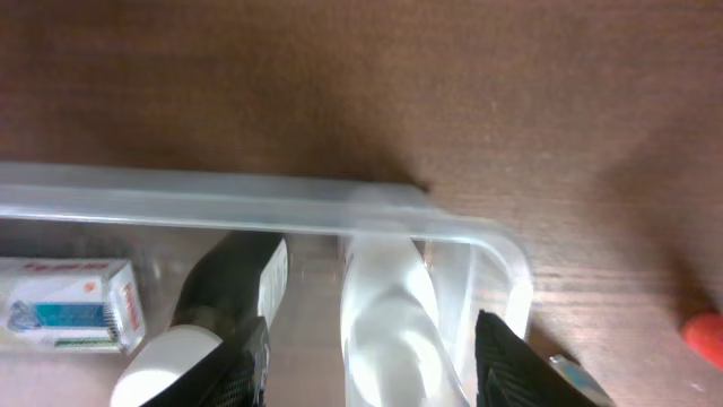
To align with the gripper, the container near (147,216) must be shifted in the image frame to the right.
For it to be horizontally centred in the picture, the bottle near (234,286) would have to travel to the right.
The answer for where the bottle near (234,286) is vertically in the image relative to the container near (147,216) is down.
